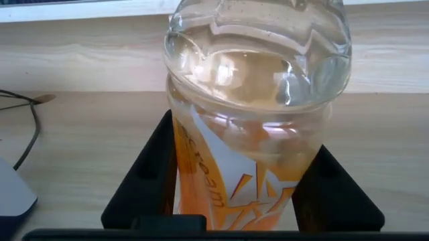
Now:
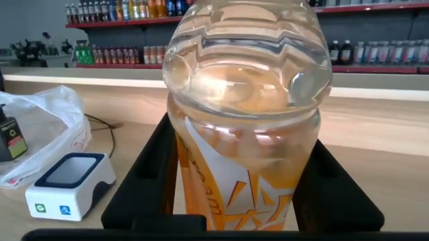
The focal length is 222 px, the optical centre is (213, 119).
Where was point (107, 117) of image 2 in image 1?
[28, 89]
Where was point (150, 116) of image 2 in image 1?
[96, 79]
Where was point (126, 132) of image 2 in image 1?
[58, 108]
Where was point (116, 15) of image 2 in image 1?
out of view
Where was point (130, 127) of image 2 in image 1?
[65, 100]
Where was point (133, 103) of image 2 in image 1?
[64, 61]
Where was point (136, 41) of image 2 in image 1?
out of view
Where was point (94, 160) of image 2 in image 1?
out of view
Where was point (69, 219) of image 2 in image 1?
out of view
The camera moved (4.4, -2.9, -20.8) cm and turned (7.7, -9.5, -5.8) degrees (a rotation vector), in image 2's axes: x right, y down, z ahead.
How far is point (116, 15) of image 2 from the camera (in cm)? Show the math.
Match in image 1: out of view, so can't triangulate
Estimated depth: about 199.8 cm
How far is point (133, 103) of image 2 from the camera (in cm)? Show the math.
Match in image 1: (64, 61)
Lens distortion: small
With the camera's turn undone = (64, 61) rotated by (-7.7, 9.5, 5.8) degrees = (120, 84)
Shift in y = 84 - 103 = -19 px
Pixels from centre = 84 - 119 = -35 px
Depth = (focal length * move down - pixels from centre * move ahead) / shift = (222 * (-2.9) - (-35) * (-20.8)) / (-19) = (-643.8 - 728) / (-19) = -1371.8 / (-19) = 72.2 cm
